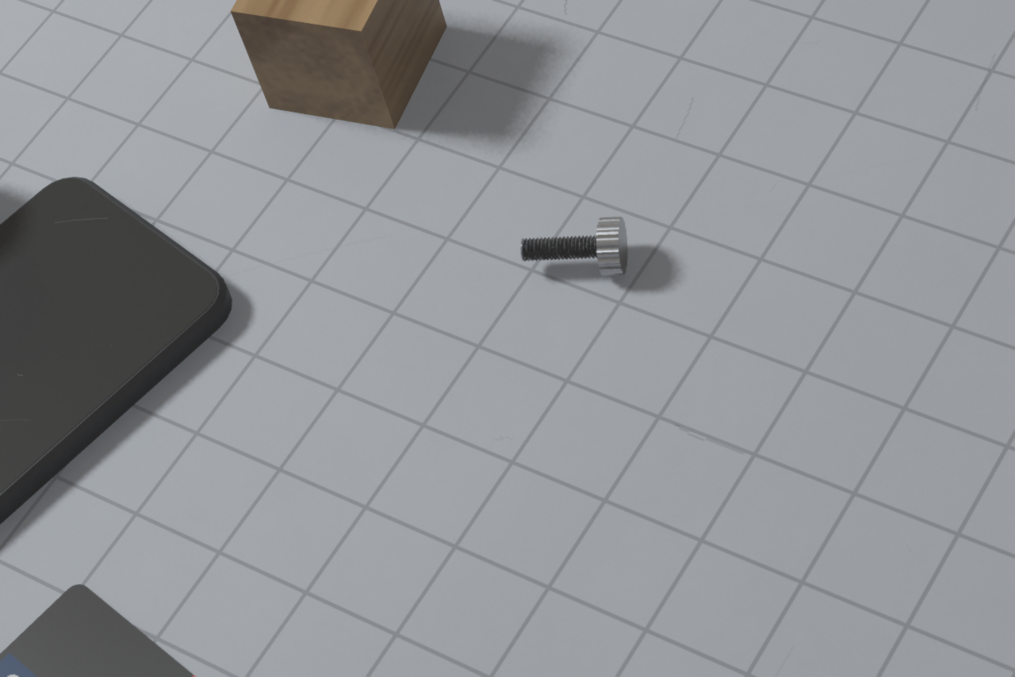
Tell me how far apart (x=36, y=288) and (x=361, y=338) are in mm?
89

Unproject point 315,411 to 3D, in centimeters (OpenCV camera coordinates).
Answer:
(-4.7, 1.8, 59.0)

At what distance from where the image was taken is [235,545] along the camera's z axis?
0.571 meters

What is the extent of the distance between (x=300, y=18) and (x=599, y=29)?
8.4cm

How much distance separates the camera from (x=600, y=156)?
0.622 m

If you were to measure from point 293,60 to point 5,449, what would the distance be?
0.128 meters

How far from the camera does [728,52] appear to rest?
25.00 inches

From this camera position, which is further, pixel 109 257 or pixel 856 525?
pixel 109 257

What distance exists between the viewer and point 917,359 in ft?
1.856

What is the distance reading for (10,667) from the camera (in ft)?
1.843

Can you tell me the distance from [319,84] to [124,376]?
0.098 m

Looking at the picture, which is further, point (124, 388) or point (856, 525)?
point (124, 388)

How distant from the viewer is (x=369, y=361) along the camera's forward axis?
59.6 centimetres

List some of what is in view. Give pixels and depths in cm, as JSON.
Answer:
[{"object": "block", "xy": [340, 54], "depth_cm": 62.3}]

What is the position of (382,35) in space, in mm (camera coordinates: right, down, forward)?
(-32, -79, 624)

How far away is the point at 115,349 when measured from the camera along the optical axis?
1.980ft

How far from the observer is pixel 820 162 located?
1.991 ft

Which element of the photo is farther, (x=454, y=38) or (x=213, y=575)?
(x=454, y=38)
